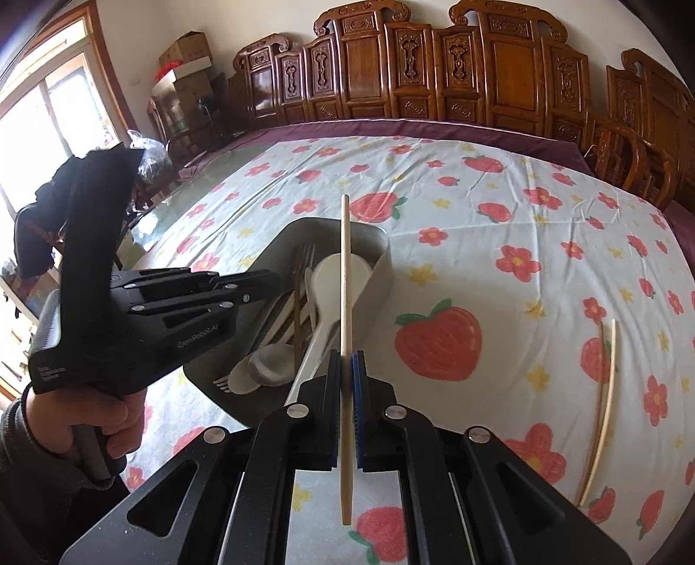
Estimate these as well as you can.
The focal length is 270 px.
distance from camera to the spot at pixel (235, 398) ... 20 cm
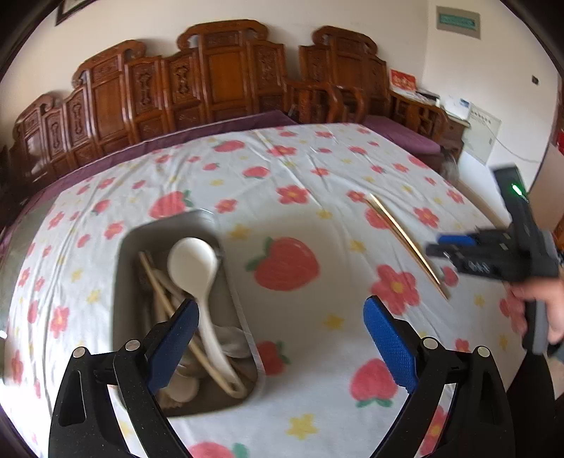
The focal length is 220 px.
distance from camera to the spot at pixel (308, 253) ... 27 cm
